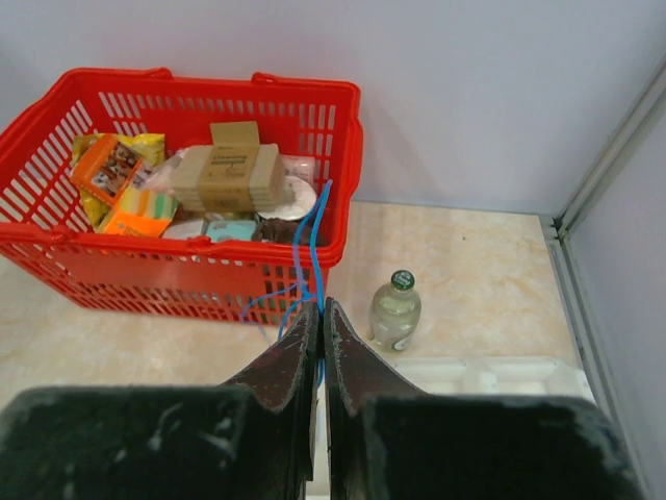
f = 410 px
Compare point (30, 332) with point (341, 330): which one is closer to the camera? point (341, 330)
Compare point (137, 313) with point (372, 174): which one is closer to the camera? point (137, 313)
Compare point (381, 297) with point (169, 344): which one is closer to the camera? point (381, 297)
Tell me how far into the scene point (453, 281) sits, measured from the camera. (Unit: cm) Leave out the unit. 67.5
